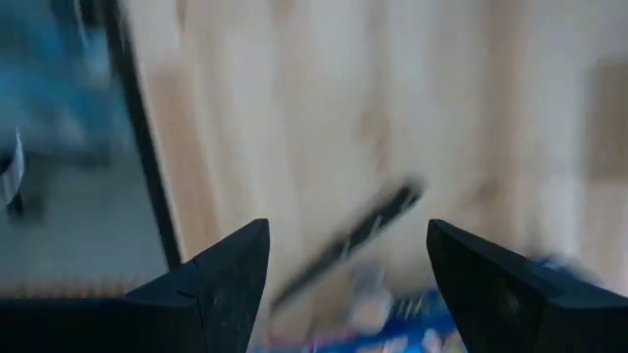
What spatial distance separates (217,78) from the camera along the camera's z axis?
0.31 meters

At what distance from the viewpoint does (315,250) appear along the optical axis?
0.34 m

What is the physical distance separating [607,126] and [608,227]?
0.10 m

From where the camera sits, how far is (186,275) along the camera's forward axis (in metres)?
0.07

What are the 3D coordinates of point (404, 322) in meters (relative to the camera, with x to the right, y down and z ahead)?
(0.080, 0.137, 0.299)

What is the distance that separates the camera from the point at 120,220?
4.110 ft

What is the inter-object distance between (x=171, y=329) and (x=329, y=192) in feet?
0.89

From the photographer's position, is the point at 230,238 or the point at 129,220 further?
the point at 129,220

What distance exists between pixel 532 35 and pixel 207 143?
31.0 centimetres

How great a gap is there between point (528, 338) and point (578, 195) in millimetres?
303

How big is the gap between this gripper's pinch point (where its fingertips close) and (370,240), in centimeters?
22.5

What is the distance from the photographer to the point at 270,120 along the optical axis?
30.9 centimetres

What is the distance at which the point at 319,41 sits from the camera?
28.7cm

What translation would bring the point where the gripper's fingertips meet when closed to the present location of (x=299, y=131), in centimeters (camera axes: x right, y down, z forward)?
(-3.0, -6.3, 19.9)

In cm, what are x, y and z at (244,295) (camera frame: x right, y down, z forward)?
(-1.9, 3.1, 8.2)

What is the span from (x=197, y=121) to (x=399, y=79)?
200 millimetres

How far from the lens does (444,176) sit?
301 millimetres

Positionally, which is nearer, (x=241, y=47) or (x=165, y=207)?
(x=241, y=47)

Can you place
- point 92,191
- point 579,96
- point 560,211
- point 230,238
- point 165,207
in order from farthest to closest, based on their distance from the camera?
1. point 92,191
2. point 165,207
3. point 560,211
4. point 579,96
5. point 230,238

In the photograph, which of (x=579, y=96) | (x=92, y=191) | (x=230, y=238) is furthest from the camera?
(x=92, y=191)

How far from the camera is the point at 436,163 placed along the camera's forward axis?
29.9 centimetres

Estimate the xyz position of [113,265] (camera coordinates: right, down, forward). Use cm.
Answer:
(-86.2, 36.7, 131.4)

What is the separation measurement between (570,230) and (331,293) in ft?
0.80

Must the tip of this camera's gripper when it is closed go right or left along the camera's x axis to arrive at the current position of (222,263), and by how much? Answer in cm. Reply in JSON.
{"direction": "left", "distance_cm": 3.3}

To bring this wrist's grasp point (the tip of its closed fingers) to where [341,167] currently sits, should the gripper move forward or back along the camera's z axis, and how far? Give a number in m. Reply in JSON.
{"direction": "forward", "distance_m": 0.202}

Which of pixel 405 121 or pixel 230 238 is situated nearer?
pixel 230 238

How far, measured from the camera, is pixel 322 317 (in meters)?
0.35
